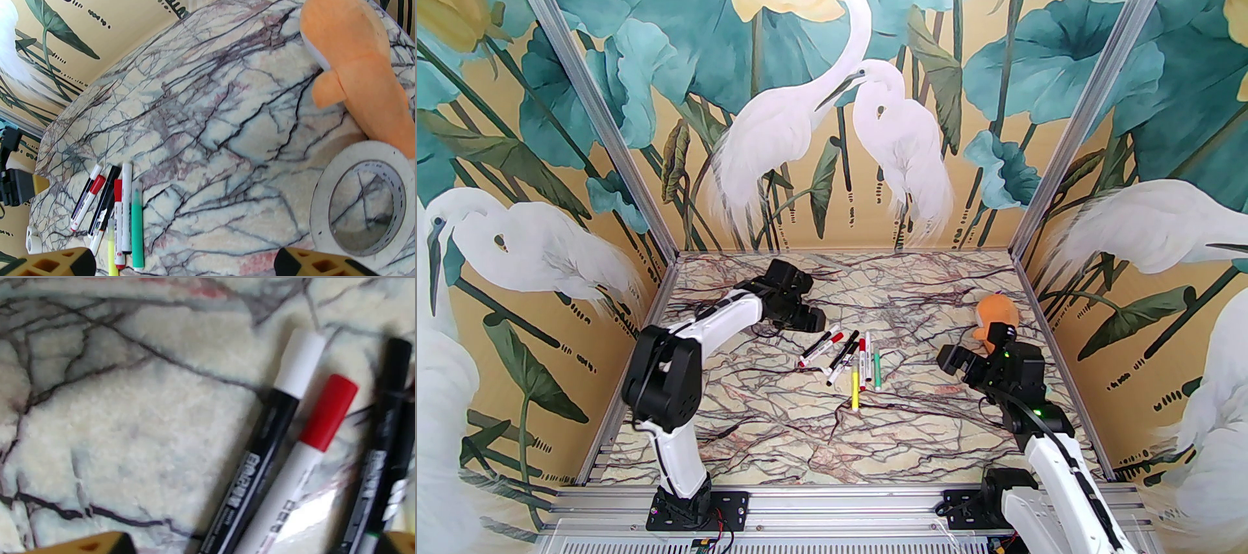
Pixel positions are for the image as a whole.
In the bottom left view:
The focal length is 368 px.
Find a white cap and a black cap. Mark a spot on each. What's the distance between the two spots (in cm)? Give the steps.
White cap: pixel (303, 358), depth ≈ 16.9 cm
Black cap: pixel (396, 366), depth ≈ 18.8 cm
Offset in the image plane ≈ 5.4 cm
Depth offset = 18.8 − 16.9 = 1.9 cm
Straight-line distance = √(offset in the image plane² + depth offset²) = √(5.4² + 1.9²) = 5.7 cm
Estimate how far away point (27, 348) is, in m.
0.138
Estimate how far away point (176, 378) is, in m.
0.162
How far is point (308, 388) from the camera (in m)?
0.183
